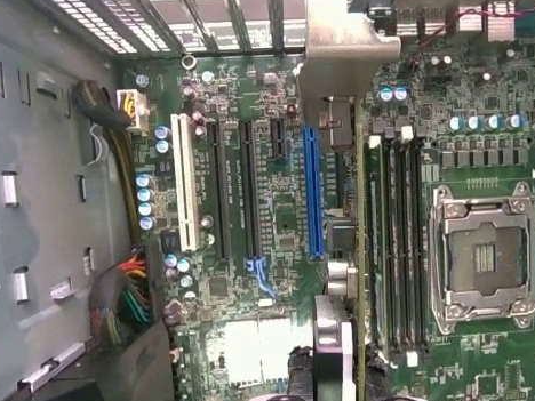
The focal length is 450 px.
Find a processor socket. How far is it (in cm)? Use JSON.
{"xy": [482, 240], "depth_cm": 30.9}
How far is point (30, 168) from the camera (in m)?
0.19
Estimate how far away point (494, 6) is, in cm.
26.8
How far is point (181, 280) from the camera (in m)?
0.30
